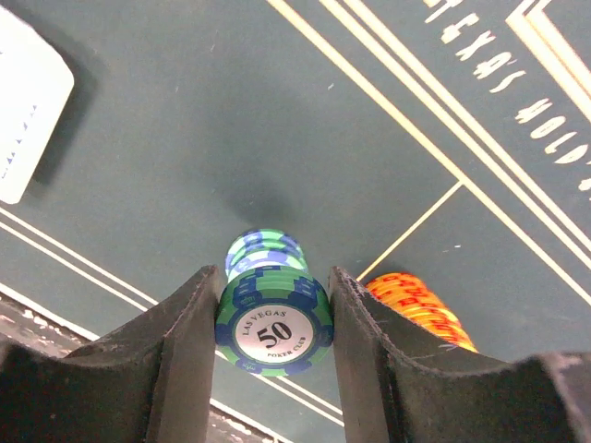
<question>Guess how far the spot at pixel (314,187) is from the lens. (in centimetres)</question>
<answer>Looks like 18.9 cm.</answer>
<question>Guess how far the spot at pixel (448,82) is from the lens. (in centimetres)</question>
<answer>Looks like 17.3 cm.</answer>
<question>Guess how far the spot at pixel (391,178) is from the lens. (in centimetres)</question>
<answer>Looks like 19.0 cm.</answer>
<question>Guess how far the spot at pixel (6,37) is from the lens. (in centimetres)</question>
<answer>Looks like 13.9 cm.</answer>
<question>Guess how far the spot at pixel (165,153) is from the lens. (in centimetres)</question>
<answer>Looks like 17.8 cm.</answer>
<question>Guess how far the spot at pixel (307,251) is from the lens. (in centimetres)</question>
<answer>Looks like 20.4 cm.</answer>
